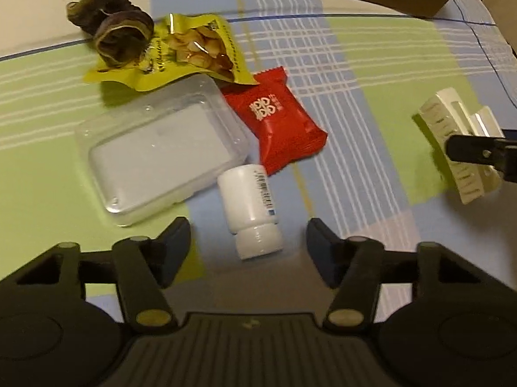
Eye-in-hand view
**Would a gripper moving from the yellow nut pouch to the red snack packet at column 274, row 121 need to go rightward in the frame?**
yes

**To move the red snack packet at column 274, row 121 onto the spot of the yellow nut pouch by the shortest path, which way does it go in the image, left or right?**
left

**A scan reads the image's pixels row by row starting from the bottom. Which does it reach first, the small pill bottle at column 252, row 213 or the red snack packet at column 274, row 121?**
the small pill bottle

